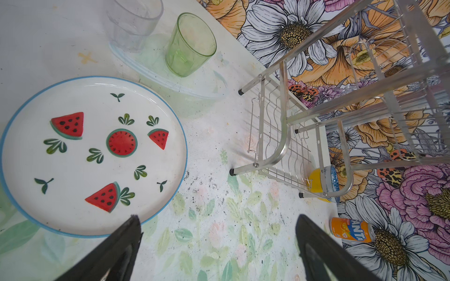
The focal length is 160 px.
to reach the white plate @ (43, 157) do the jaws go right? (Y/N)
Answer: N
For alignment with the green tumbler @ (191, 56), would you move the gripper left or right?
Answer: left
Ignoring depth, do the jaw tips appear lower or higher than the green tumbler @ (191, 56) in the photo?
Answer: lower
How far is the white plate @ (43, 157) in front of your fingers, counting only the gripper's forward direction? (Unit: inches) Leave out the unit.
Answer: 3.7
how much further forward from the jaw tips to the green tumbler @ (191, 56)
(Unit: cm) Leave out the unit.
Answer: 25.9
